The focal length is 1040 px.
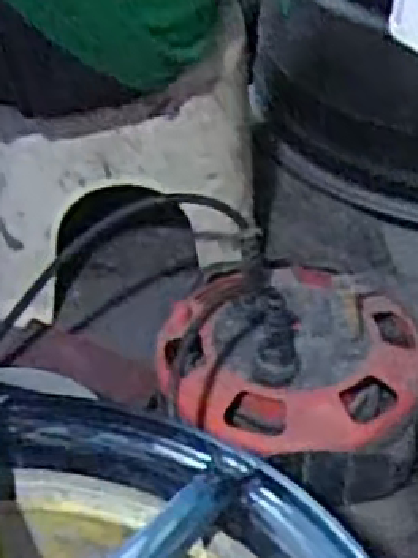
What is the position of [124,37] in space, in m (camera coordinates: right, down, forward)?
(-0.053, -0.153, 0.684)

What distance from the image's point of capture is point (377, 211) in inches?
40.32

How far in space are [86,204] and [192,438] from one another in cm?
32.6

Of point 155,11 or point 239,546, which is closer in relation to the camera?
point 239,546

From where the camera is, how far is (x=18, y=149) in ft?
2.603

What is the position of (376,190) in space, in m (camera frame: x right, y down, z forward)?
(0.165, -0.087, 1.021)

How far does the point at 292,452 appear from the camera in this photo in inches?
27.50

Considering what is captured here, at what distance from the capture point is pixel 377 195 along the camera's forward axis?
3.349ft

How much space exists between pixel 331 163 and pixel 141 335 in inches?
11.79

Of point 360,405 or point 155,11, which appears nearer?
point 155,11

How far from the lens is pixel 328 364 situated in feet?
2.438

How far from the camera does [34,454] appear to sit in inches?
21.97

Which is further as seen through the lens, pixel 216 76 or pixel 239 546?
pixel 216 76

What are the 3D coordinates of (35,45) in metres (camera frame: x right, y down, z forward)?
(-0.107, -0.145, 0.673)

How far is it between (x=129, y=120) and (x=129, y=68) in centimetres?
7.9

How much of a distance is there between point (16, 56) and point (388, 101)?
0.408 meters

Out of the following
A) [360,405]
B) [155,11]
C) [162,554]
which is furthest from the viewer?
[360,405]

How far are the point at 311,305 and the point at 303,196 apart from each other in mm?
272

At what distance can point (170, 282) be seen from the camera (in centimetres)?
92.2

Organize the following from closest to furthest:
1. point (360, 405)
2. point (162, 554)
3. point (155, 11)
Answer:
point (162, 554) < point (155, 11) < point (360, 405)

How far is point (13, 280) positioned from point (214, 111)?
0.218 m

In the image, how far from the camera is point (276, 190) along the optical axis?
1.033 meters

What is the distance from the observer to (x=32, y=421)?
0.554 metres
